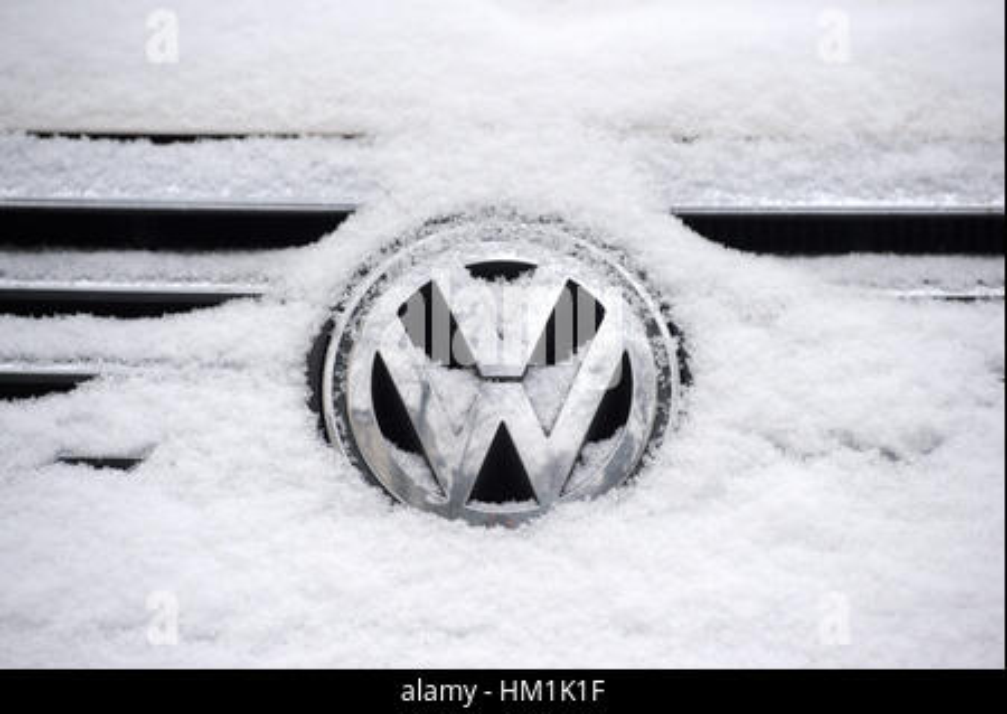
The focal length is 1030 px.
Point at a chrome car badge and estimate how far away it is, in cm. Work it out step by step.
Position in the image: (497, 370)
Edge pixels: (323, 383), (676, 361)
Size in the image = sqrt((676 - 323)^2 + (383 - 361)^2) = 354 px
Real size: about 13.3 cm
Distance = focal length * real size / size in the image = 1030 * 13.3 / 354 = 38.7 cm
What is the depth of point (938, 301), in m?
0.386
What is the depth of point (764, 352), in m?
0.383
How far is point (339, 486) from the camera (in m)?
0.386
